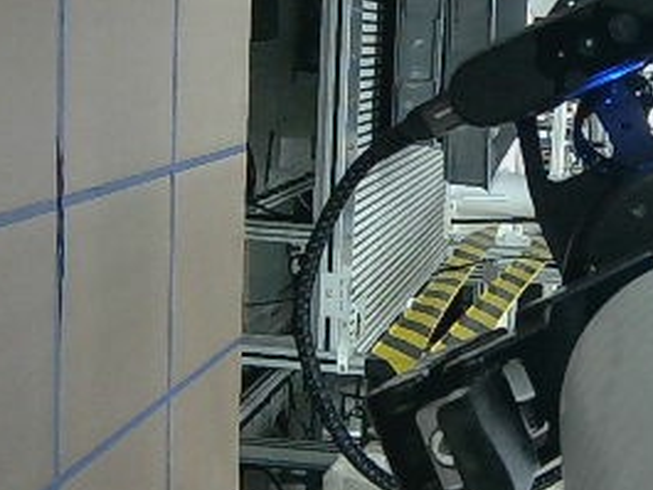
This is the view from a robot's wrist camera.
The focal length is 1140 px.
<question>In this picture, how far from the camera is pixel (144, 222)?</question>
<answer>Approx. 1.144 m.</answer>
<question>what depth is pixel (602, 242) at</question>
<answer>Approx. 0.293 m.</answer>
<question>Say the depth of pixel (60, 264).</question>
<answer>Approx. 0.989 m.</answer>
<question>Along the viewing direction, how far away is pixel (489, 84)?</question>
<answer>Approx. 0.320 m.</answer>
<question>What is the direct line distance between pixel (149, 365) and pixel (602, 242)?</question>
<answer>Approx. 0.941 m.</answer>
